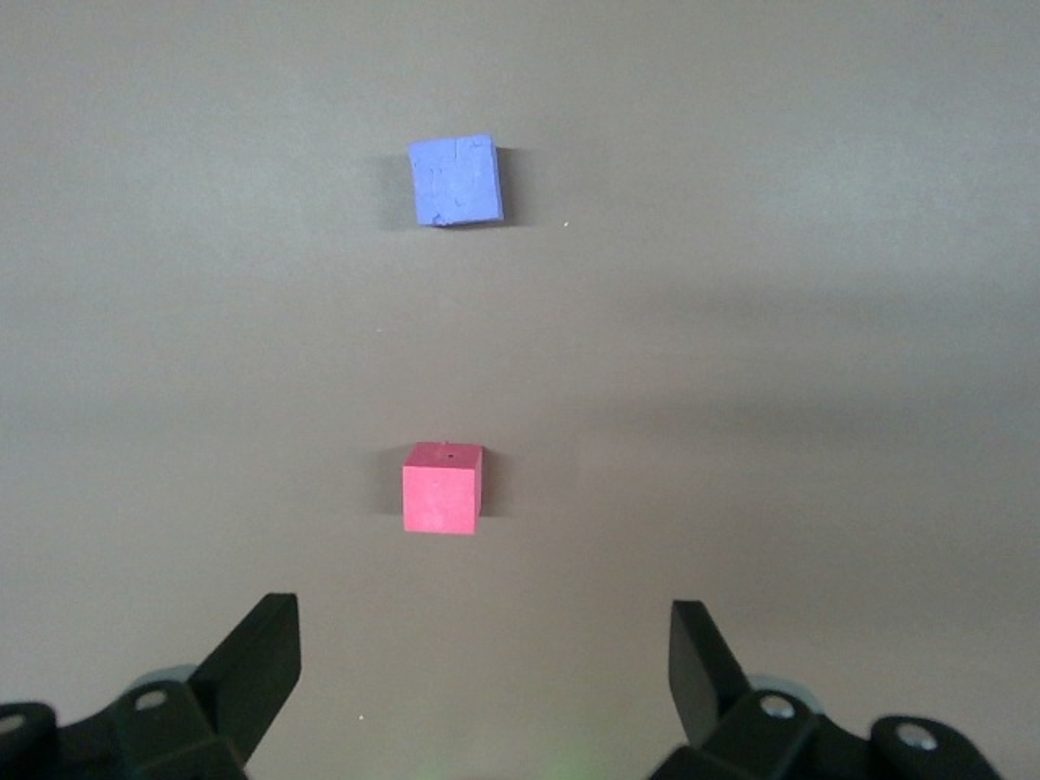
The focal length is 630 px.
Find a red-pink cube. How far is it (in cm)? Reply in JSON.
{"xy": [442, 489], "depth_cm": 52.1}
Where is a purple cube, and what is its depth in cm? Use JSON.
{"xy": [457, 181], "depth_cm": 46.0}
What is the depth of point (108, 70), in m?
0.499
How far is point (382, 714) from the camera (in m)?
0.646
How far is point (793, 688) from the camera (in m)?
0.625
